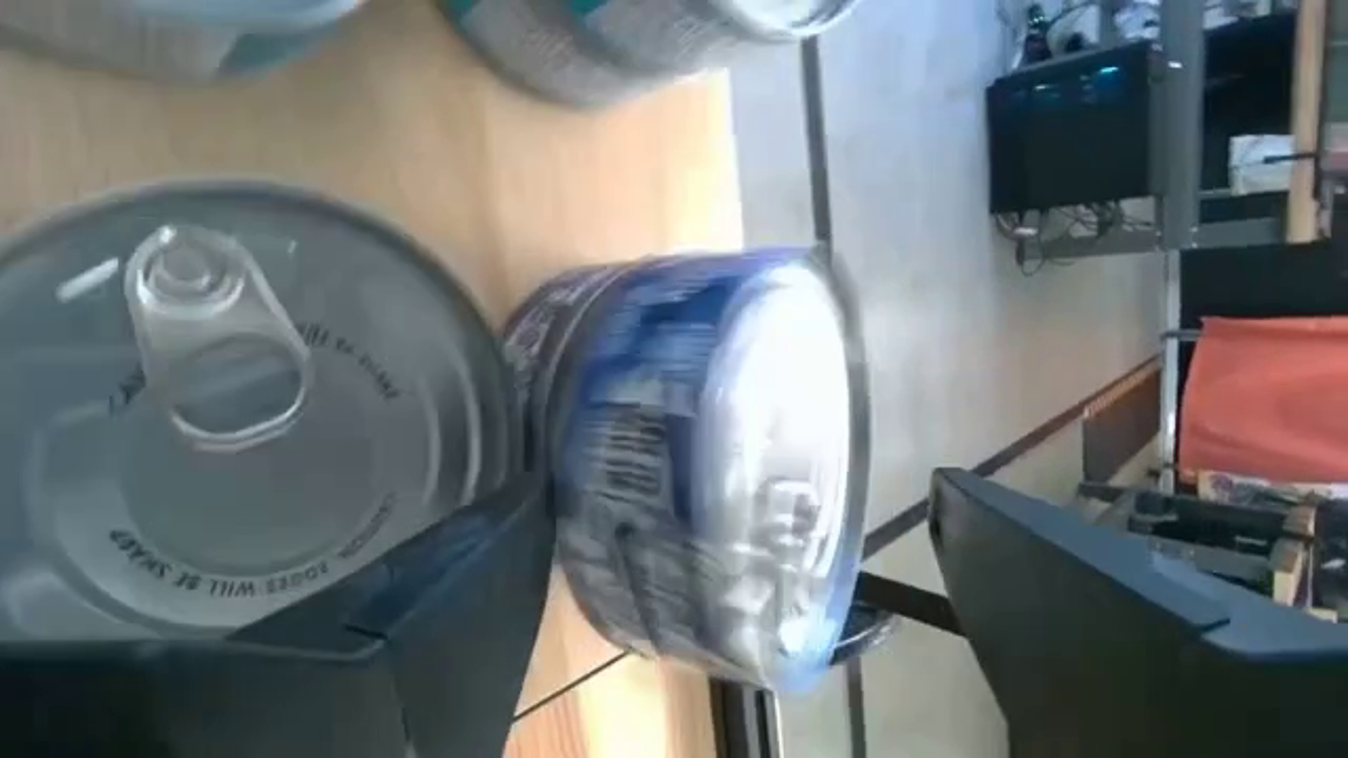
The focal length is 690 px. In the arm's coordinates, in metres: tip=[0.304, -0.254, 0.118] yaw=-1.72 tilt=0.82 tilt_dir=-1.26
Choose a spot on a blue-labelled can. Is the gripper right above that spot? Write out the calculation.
Blue-labelled can: at (696, 485)
Where the gripper would land: (668, 481)
Error right in the image ≈ 0.003 m
Error up in the image ≈ -0.001 m
Image right, in the arm's axes = (cos(yaw), sin(yaw)) = (cos(-1.72), sin(-1.72)) = (-0.149, -0.989)
Image up, in the arm's axes = (-sin(yaw), cos(yaw)) = (0.989, -0.149)
Move = error right · image right + error up · image up = 0.003 · (-0.149, -0.989) + (-0.001) · (0.989, -0.149) = (-0.001, -0.003) m
Goal = tip + move = (0.304, -0.254) + (-0.001, -0.003) = (0.303, -0.257) m
Length of the move = √((-0.001)² + (-0.003)²) = 0.003 m
Lined up (within 0.02 m)? 0.003 < 0.02, so yes
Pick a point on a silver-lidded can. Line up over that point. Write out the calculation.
Silver-lidded can: at (211, 422)
Where the gripper would land: (668, 481)
Error right in the image ≈ -0.064 m
Error up in the image ≈ 0.013 m
Image right, in the arm's axes = (cos(yaw), sin(yaw)) = (cos(-1.72), sin(-1.72)) = (-0.149, -0.989)
Image up, in the arm's axes = (-sin(yaw), cos(yaw)) = (0.989, -0.149)
Move = error right · image right + error up · image up = -0.064 · (-0.149, -0.989) + 0.013 · (0.989, -0.149) = (0.022, 0.061) m
Goal = tip + move = (0.304, -0.254) + (0.022, 0.061) = (0.326, -0.193) m
Length of the move = √(0.022² + 0.061²) = 0.065 m
Lined up already (within 0.02 m)? 0.065 ≥ 0.02, so no
